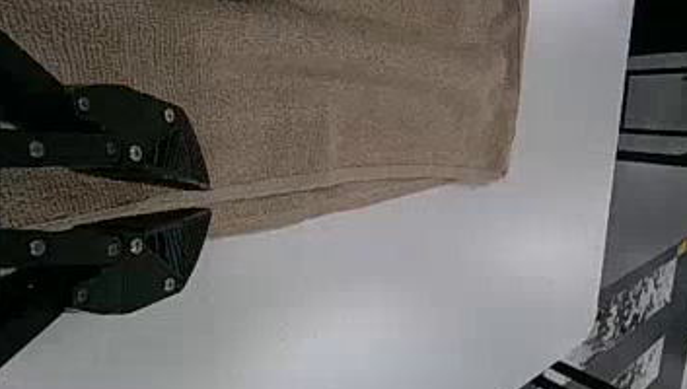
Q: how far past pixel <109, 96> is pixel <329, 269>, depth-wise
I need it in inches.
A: 6.1 inches
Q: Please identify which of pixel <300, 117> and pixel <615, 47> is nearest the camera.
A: pixel <300, 117>
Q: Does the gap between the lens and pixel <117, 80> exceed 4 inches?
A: yes
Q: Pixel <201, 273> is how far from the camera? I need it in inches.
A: 9.6 inches
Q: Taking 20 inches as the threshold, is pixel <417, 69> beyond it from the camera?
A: no
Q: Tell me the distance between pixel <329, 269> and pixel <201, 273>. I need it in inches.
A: 3.5 inches
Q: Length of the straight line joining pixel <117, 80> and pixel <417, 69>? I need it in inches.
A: 7.3 inches
